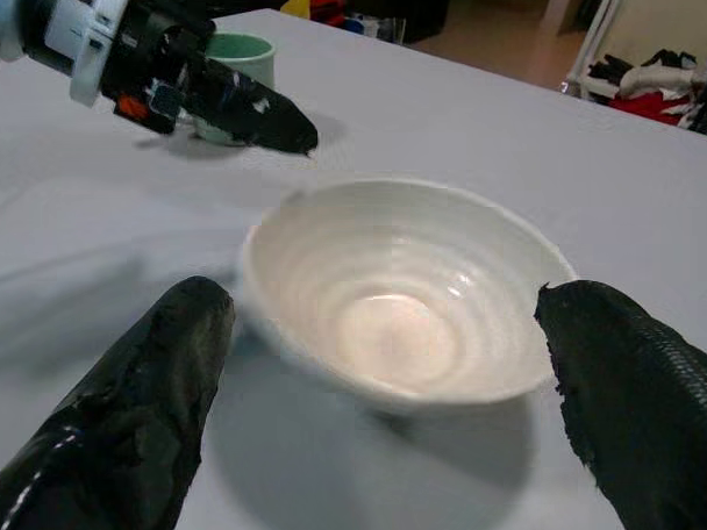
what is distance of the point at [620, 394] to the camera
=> 7.4 cm.
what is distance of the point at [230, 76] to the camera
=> 21.2 cm.
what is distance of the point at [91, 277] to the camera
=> 29.5 cm.
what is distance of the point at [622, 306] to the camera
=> 7.9 cm.
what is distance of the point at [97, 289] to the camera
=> 28.7 cm.
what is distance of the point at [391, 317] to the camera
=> 25.9 cm.
